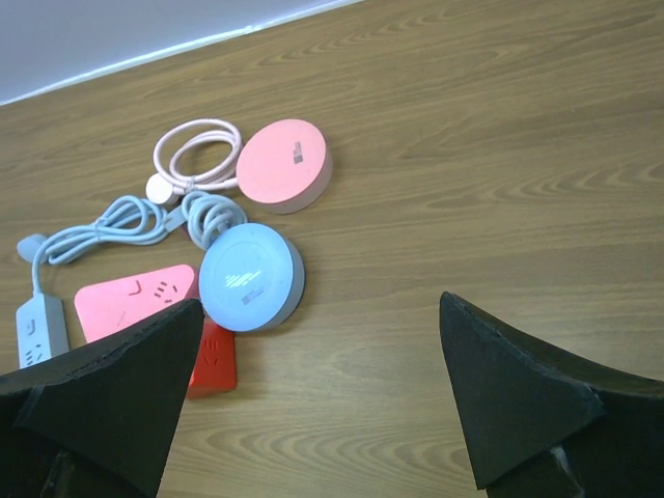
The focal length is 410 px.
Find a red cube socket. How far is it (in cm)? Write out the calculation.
Location: (215, 374)
Opposite edges: (210, 393), (226, 329)
Size in the image = sqrt((226 - 210)^2 + (393 - 329)^2) = 66 px
Physical size: about 5.7 cm
Distance from the camera = focal length * physical size / size in the image = 410 * 5.7 / 66 = 35.4 cm
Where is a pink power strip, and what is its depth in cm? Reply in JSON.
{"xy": [109, 306], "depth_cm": 41.2}
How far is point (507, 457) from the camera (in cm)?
9.2
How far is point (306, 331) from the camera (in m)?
0.376
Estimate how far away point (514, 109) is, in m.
0.387
